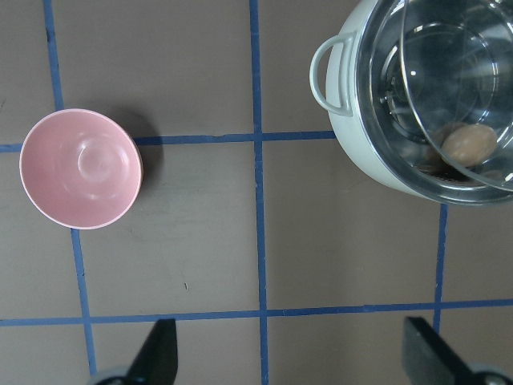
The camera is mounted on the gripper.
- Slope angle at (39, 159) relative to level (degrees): 58
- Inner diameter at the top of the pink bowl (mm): 126
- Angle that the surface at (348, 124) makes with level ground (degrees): 81
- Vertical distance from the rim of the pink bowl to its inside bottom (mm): 46
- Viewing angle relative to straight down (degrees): 11
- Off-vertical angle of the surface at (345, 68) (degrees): 13
